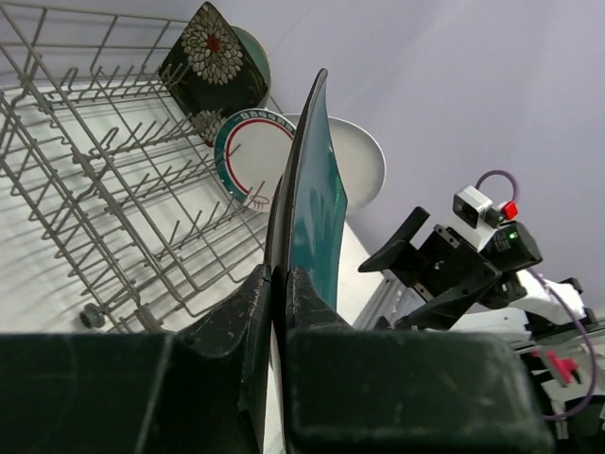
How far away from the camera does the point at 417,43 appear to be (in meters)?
0.860

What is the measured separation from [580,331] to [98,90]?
36.58 inches

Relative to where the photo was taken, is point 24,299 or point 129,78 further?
point 129,78

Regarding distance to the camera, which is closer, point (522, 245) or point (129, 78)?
point (522, 245)

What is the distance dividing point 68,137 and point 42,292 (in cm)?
20.5

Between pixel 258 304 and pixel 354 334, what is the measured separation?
6.8 cm

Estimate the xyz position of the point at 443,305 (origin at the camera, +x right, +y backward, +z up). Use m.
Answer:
(0.176, -0.438, -0.089)

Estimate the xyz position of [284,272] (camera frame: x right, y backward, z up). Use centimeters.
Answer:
(-0.4, -13.7, -1.6)

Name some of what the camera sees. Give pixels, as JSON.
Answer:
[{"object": "plate", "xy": [317, 189]}]

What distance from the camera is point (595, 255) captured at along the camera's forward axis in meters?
0.858

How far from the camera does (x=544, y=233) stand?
0.890 meters

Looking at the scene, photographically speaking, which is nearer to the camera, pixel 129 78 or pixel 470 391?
pixel 470 391

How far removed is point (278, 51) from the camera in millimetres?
1025

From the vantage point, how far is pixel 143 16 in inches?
23.81

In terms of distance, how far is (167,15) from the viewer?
65.1 cm

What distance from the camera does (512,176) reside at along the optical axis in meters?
0.859

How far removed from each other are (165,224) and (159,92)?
0.292m

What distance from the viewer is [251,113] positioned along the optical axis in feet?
2.183
